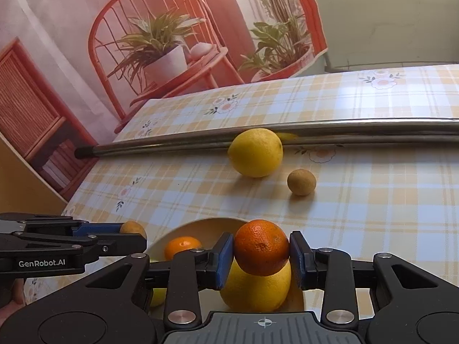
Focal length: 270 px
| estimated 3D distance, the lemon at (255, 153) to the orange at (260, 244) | 0.164 m |
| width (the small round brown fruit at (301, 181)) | 0.029 m |
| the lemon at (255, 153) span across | 0.060 m |
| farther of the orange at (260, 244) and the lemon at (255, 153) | The lemon |
